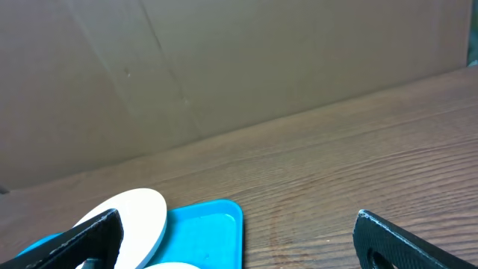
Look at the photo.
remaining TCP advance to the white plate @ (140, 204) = 259 mm
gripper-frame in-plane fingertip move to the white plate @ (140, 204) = 171 mm to the left and 216 mm down
